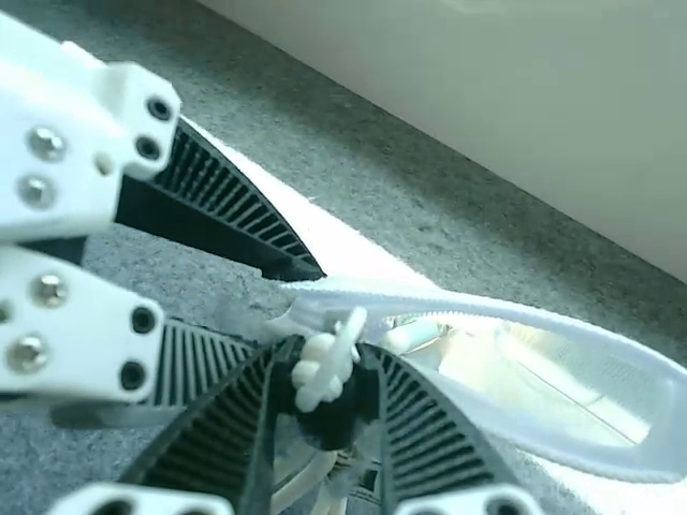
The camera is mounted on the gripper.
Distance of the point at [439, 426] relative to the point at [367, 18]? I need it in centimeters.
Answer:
roughly 47.5 cm
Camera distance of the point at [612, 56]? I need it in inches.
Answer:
Close to 15.0 in.
